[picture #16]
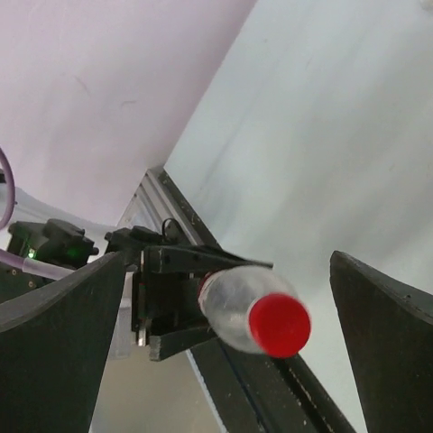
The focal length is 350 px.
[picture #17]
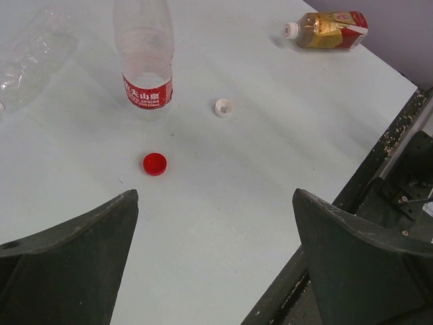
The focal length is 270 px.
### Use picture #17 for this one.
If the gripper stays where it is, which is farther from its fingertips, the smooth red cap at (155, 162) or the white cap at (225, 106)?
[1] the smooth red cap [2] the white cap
[2] the white cap

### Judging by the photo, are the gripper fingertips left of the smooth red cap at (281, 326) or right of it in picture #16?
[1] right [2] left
[2] left

